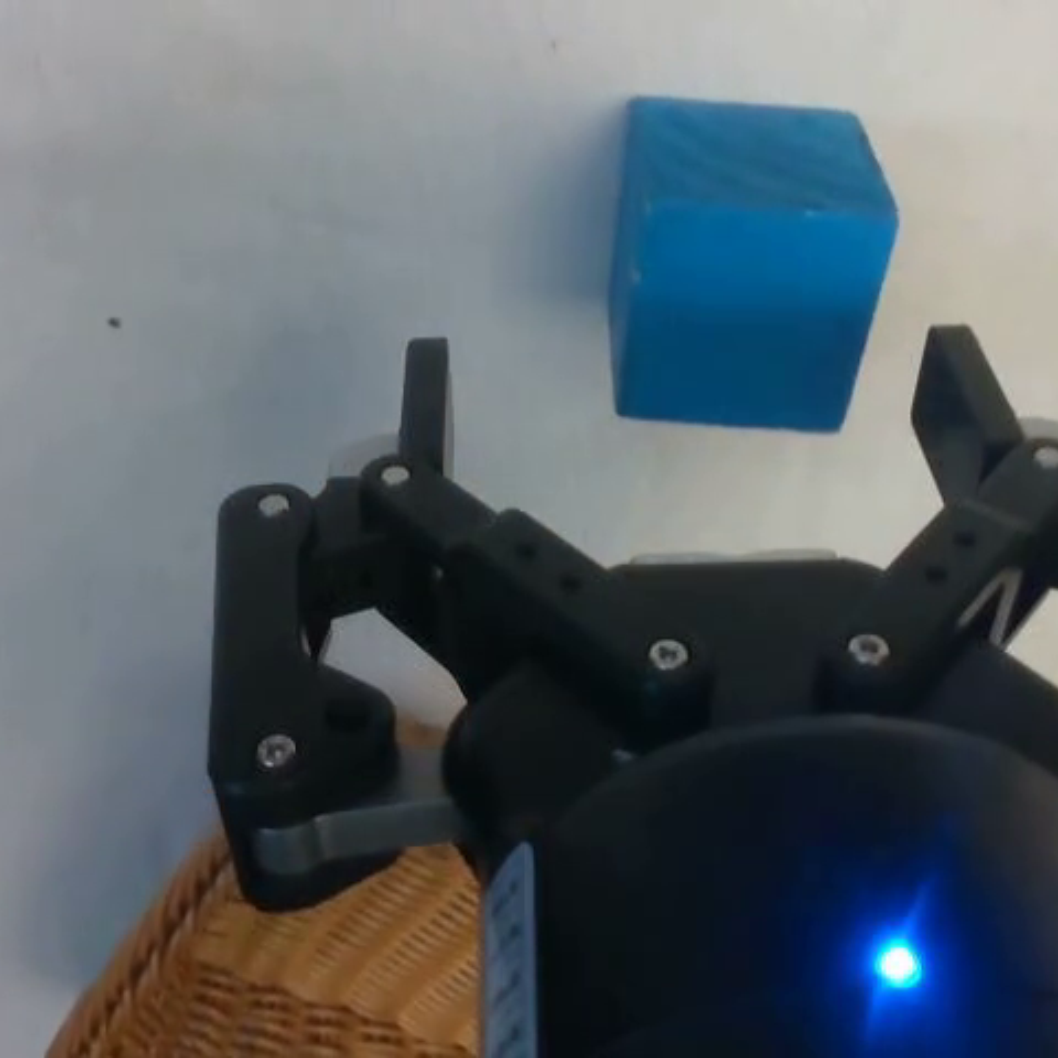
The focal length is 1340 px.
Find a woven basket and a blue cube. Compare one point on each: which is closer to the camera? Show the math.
Woven basket: at (366, 975), depth: about 47.6 cm
Blue cube: at (757, 210), depth: about 24.8 cm
Depths: 24.8 < 47.6
Answer: blue cube
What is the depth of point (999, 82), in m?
0.286
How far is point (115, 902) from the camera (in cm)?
47.5
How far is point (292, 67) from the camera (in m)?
0.285
